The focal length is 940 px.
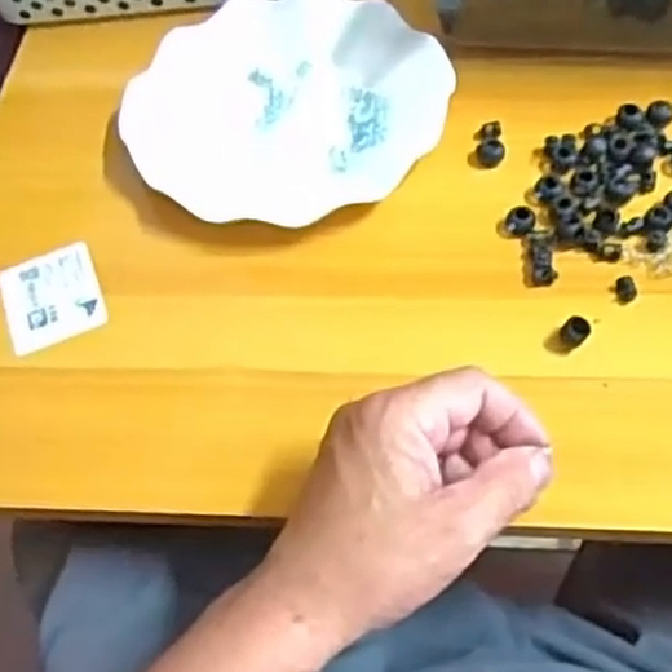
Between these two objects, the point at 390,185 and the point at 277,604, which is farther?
the point at 390,185

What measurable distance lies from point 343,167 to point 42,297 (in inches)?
7.07

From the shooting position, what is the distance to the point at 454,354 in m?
0.472

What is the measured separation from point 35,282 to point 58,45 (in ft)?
0.596

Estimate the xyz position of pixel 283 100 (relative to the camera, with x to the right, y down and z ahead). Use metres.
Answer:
(-0.032, -0.143, 0.565)

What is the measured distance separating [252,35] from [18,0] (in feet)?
0.519

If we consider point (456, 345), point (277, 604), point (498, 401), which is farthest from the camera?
point (456, 345)

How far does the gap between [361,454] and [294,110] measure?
269 mm

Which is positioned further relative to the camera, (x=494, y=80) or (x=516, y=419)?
(x=494, y=80)

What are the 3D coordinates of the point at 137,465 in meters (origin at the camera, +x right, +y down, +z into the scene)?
(-0.094, 0.062, 0.458)

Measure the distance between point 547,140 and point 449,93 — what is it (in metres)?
0.064

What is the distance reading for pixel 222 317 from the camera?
50.1cm

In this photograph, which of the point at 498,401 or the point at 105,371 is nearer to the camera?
the point at 498,401

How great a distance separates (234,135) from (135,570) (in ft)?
0.812

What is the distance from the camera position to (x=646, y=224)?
1.593ft

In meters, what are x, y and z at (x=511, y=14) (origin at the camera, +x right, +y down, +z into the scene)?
(0.108, -0.198, 0.570)

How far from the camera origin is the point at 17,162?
565 millimetres

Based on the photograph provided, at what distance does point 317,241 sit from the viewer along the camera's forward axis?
1.697 ft

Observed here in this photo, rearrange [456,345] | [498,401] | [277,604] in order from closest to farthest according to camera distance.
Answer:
[277,604] < [498,401] < [456,345]

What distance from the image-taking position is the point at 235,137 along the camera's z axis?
0.548m

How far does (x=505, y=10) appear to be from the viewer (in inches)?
22.40

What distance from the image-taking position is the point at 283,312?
1.639 feet

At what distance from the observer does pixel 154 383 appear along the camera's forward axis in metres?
0.484
